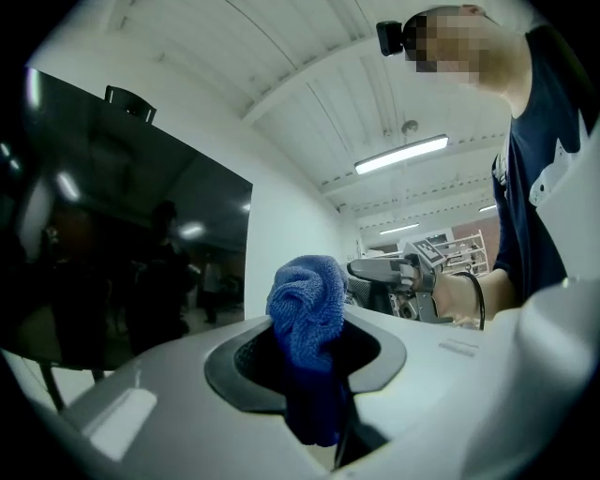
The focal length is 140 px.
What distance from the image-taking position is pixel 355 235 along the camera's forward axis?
2.98 meters

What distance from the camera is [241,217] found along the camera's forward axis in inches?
21.46

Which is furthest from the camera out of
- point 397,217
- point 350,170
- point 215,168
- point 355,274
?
point 397,217

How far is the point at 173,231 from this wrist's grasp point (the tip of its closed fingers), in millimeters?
439

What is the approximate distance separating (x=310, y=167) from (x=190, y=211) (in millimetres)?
1995

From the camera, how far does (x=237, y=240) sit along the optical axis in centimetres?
51.5

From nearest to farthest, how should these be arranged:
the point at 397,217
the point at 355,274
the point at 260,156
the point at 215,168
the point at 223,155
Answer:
the point at 355,274 → the point at 215,168 → the point at 223,155 → the point at 260,156 → the point at 397,217

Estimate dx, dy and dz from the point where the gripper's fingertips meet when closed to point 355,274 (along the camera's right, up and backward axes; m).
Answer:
(0.063, 0.004, -0.071)

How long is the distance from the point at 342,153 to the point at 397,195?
1835 mm

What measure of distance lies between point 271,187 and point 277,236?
1.661 ft

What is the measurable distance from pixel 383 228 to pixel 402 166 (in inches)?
121.93

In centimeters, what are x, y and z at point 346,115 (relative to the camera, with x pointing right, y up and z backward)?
(47.5, 134.0, -123.4)

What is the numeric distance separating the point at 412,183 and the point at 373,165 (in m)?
1.60

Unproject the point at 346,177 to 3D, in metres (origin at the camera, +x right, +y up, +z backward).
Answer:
(0.733, 1.016, -2.240)

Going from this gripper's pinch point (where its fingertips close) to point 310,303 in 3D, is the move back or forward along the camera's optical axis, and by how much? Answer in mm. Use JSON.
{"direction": "back", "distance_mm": 42}

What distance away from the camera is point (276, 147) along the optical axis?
157.8cm

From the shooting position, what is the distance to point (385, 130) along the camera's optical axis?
1.36 meters

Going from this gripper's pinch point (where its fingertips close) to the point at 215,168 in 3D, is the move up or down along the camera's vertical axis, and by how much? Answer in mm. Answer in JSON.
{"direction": "up", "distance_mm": 319}

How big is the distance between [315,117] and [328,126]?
19.1 centimetres

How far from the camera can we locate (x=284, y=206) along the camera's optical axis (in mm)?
1503

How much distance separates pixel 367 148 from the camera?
65.57 inches

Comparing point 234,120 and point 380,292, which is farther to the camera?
point 234,120

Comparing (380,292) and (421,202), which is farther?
(421,202)

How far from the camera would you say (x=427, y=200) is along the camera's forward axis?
102.48 inches

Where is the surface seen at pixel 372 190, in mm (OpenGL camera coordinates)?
(1412, 951, -2633)

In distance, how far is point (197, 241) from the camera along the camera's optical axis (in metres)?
0.38

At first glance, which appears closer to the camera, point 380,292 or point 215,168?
point 380,292
